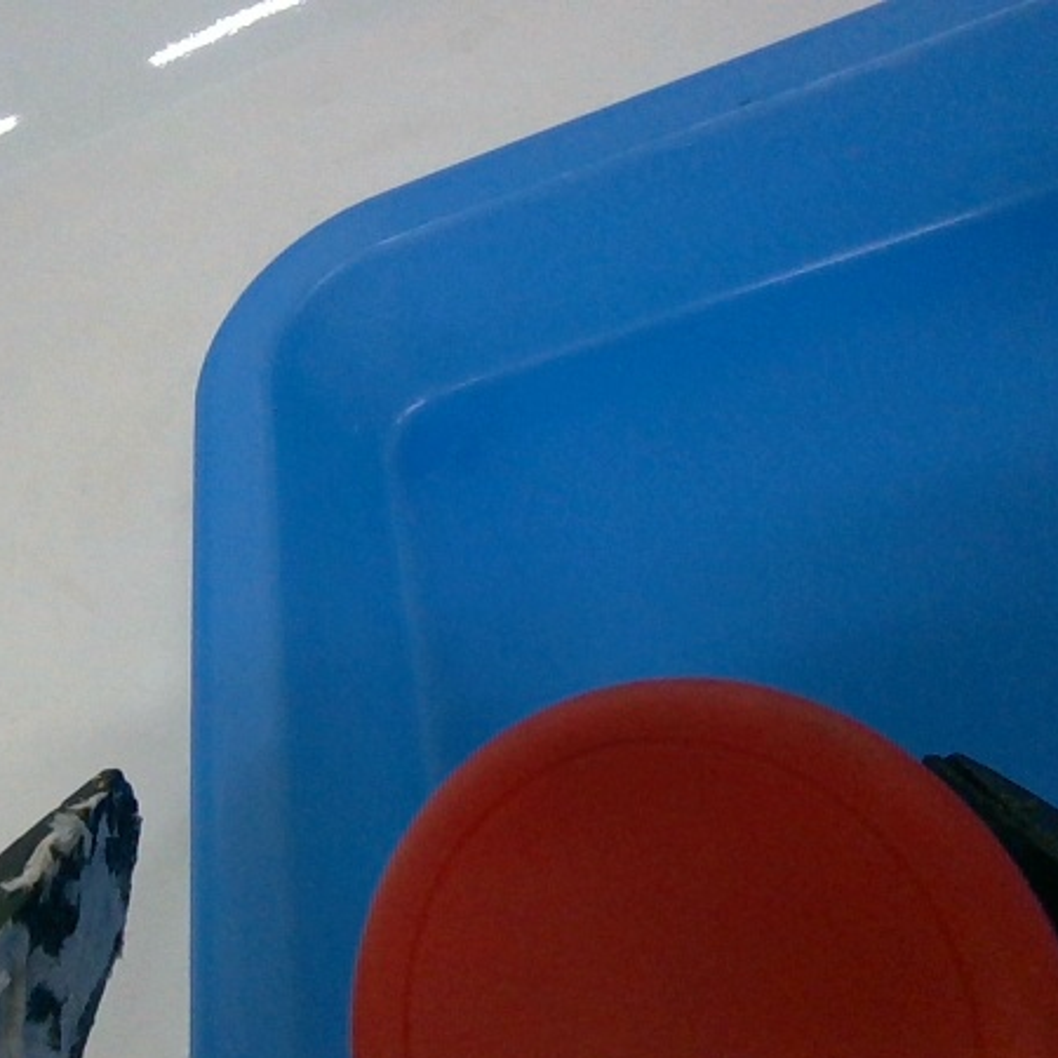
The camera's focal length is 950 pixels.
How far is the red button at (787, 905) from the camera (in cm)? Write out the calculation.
Real size ~ 4.5 cm
Edge pixels: (375, 905), (1038, 905)
Apparent size = 1038 - 375 = 663 px
Depth = focal length * real size / apparent size = 950 * 4.5 / 663 = 6.4 cm
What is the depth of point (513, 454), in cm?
16.9
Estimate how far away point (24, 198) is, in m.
0.28
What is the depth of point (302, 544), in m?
0.14
